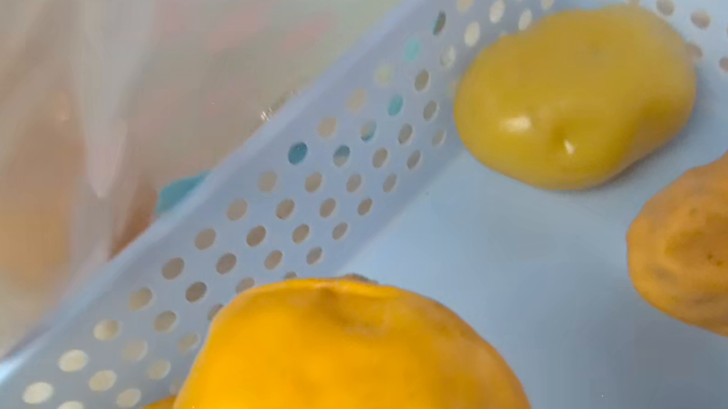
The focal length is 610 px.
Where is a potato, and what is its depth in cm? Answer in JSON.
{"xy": [575, 93], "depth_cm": 22.1}
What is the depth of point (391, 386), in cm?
7.9
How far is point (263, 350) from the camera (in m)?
0.082
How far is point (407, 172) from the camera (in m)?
0.263
